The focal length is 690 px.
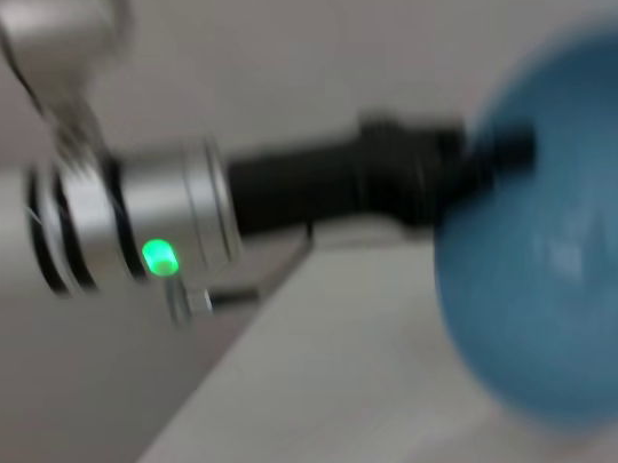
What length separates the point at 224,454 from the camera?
661mm

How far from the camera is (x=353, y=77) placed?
1.859 ft

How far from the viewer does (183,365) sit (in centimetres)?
135.9

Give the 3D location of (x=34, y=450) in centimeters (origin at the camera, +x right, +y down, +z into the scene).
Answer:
(-47.9, 38.4, 120.6)

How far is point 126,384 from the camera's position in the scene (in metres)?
1.314

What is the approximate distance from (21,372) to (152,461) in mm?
533

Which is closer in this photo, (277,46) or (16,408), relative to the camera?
(277,46)

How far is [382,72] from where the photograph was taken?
0.544m

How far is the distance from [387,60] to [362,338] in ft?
0.866

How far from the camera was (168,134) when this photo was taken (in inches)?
32.11

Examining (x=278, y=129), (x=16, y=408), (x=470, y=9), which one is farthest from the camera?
(x=16, y=408)

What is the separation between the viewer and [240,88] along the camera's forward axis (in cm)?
66.9

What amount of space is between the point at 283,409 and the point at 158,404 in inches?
30.52

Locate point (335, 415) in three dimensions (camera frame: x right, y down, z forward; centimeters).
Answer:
(2.3, 15.7, 58.8)

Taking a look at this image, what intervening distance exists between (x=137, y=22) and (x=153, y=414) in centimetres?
88.3

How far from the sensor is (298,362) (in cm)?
70.3
